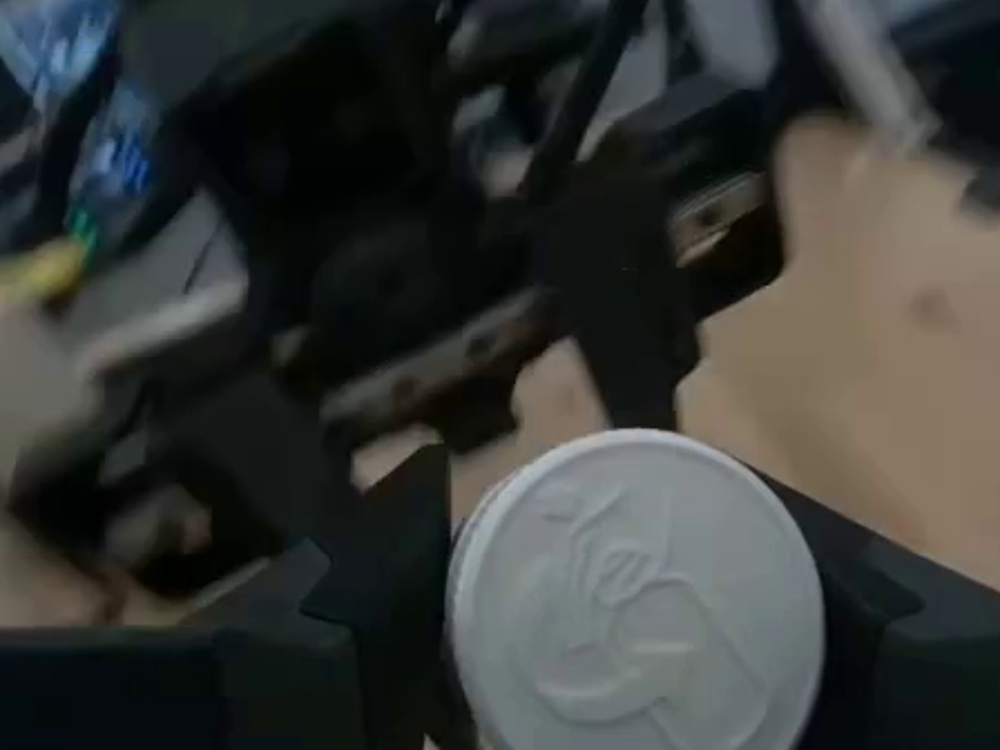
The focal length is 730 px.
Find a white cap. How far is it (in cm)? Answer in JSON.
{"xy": [639, 614], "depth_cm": 6.7}
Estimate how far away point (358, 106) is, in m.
0.15
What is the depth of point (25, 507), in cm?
14.9
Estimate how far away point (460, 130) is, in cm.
16.1
